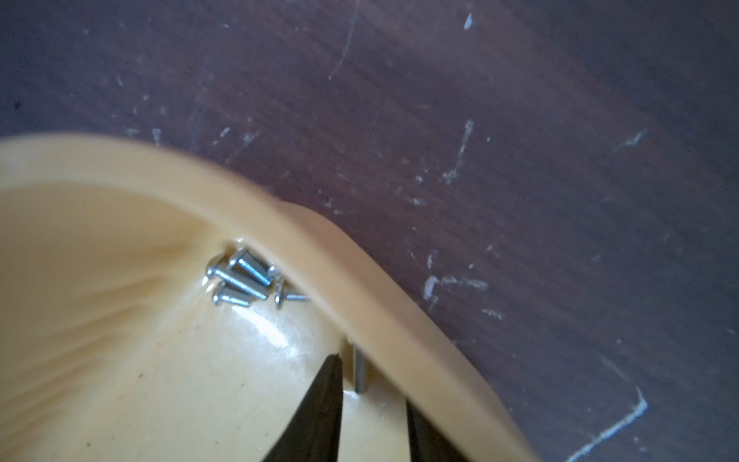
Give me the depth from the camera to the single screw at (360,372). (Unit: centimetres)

10 cm.

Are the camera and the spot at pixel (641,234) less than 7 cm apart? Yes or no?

No.

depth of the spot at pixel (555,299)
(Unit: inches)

4 in.

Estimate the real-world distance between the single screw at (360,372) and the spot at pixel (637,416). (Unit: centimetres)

11 cm.

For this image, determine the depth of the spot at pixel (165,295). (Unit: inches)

4 in.

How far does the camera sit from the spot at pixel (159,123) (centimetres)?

10 cm.

